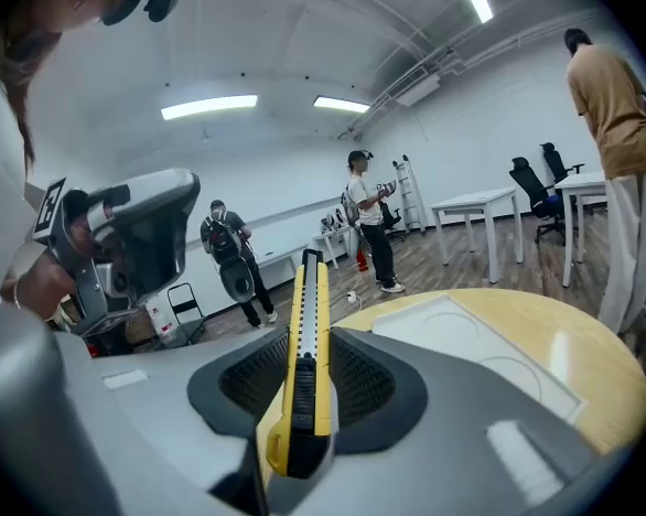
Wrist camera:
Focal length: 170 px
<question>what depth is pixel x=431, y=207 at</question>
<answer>161.2 centimeters.</answer>
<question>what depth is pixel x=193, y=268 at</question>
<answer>238.8 centimeters.</answer>
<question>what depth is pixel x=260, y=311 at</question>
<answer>229.9 centimeters.</answer>
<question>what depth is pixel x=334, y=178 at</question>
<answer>348.5 centimeters.</answer>
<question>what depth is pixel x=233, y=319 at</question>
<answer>224.8 centimeters.</answer>
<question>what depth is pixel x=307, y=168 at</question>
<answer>316.6 centimeters.</answer>
